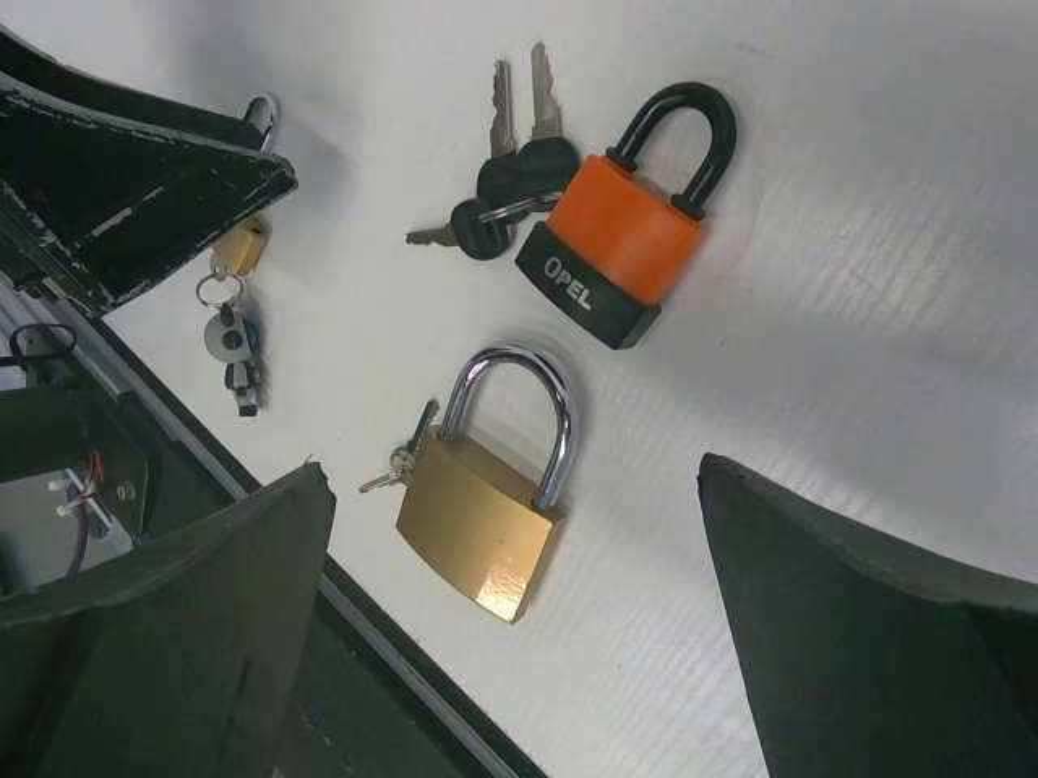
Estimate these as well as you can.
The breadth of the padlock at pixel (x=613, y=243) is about 4.1 centimetres.
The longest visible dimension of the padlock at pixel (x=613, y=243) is 7.2 centimetres.
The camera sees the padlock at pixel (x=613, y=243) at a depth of 18.0 centimetres.
